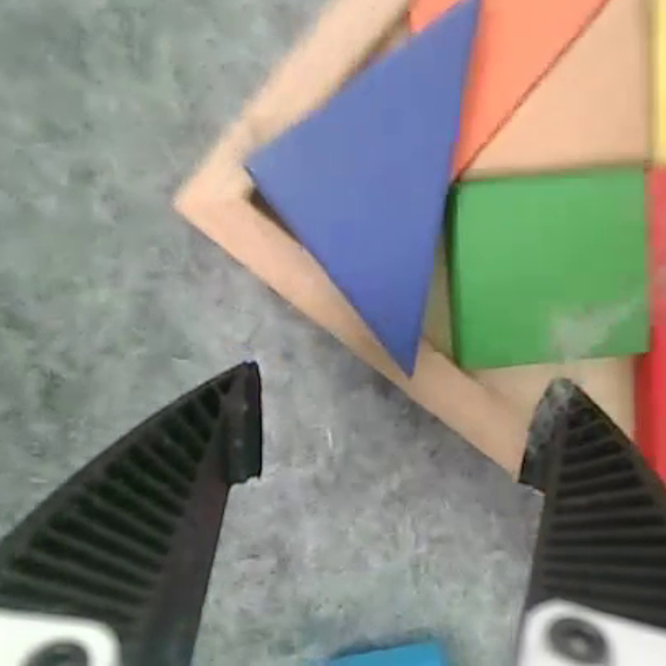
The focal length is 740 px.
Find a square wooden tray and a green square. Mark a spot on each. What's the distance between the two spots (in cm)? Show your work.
Square wooden tray: pixel (279, 110), depth ~ 13.2 cm
Green square: pixel (549, 265), depth ~ 13.5 cm
Offset in the image plane ~ 5.6 cm
Depth offset = 13.5 - 13.2 = 0.3 cm
Total distance = sqrt(offset in the image plane**2 + depth offset**2) = sqrt(5.6**2 + 0.3**2) = 5.6 cm
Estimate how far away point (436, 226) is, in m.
0.130
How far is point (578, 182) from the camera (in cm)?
13.2
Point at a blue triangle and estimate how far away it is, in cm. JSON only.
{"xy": [377, 182], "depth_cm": 12.8}
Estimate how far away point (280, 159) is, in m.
0.127
